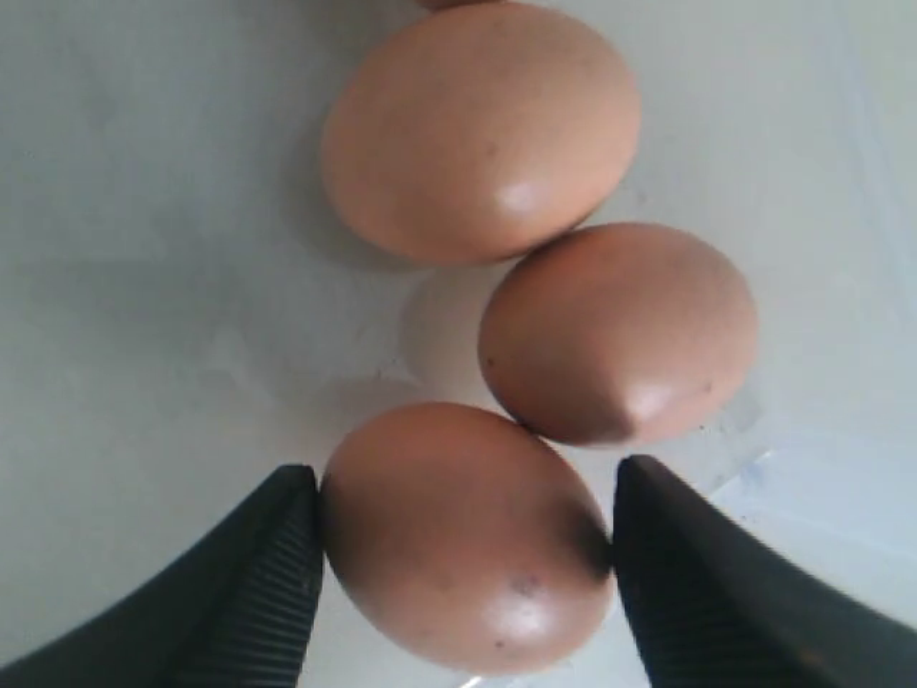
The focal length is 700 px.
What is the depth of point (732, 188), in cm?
18.9
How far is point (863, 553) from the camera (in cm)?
21.6
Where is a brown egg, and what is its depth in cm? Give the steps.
Position in the image: (466, 541)
Edge pixels: (357, 430), (575, 649)
Size in the image = sqrt((575 - 357)^2 + (649 - 430)^2) = 309 px
Real size: about 4.8 cm
Depth = focal length * real size / size in the image = 700 * 4.8 / 309 = 10.9 cm
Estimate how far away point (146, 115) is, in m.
0.134
